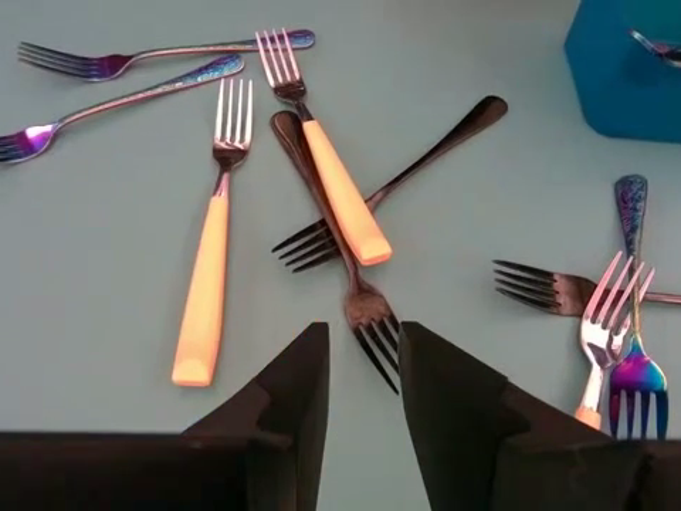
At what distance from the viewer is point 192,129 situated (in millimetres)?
302

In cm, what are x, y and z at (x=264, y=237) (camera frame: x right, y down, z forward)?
(-4.5, -1.0, 26.7)

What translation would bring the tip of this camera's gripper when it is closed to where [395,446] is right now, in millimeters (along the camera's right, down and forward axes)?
(21, 70, 108)

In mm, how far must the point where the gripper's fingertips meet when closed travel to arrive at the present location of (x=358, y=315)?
137

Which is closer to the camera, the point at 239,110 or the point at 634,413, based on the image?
the point at 634,413

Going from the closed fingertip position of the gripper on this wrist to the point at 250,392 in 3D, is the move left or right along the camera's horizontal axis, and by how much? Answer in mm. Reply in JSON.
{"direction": "left", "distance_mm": 19}

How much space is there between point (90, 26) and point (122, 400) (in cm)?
29.1

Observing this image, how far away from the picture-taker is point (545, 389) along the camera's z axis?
23.7 centimetres

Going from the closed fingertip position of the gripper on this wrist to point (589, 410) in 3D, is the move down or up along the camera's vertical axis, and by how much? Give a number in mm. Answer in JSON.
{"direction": "down", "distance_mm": 55}

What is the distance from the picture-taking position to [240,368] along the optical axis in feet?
0.752

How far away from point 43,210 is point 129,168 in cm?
5.6

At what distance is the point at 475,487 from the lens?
6.6cm

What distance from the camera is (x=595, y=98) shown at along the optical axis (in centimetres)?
31.9

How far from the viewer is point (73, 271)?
24.6 centimetres

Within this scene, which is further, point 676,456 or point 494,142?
point 494,142

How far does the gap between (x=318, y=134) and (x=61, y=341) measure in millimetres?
190

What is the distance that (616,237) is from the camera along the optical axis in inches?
11.30

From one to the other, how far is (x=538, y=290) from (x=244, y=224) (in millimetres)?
171

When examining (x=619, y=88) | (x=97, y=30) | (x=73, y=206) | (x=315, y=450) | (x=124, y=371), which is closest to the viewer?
(x=315, y=450)

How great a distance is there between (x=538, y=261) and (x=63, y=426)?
267 millimetres

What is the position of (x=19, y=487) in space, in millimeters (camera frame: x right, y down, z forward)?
(-26, 19, 35)

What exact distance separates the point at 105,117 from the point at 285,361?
0.948ft

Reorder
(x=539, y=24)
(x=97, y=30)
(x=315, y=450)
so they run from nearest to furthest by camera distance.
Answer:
(x=315, y=450) → (x=97, y=30) → (x=539, y=24)

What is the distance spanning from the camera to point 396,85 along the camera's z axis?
0.337 meters

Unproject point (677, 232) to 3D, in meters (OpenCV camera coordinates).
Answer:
(0.208, -0.014, 0.293)

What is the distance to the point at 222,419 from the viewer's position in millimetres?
61
